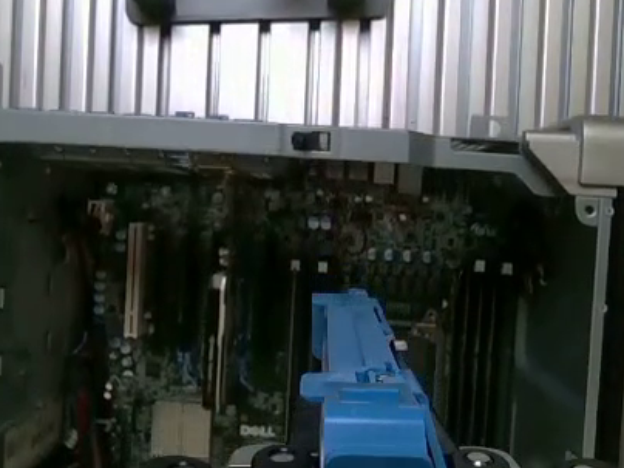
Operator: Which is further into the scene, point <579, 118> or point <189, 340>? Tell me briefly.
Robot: Of the two, point <579, 118> and point <189, 340>, the farther is point <189, 340>.
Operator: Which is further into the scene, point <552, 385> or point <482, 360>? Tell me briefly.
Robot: Of the two, point <552, 385> and point <482, 360>, the farther is point <482, 360>.
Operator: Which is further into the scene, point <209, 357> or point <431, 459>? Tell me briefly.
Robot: Of the two, point <209, 357> and point <431, 459>, the farther is point <209, 357>.
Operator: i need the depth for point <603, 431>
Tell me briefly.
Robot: Relative to the camera, point <603, 431> sits at a depth of 316 millimetres.
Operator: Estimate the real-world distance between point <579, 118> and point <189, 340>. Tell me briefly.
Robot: The distance from point <579, 118> to point <189, 340> is 312 millimetres.
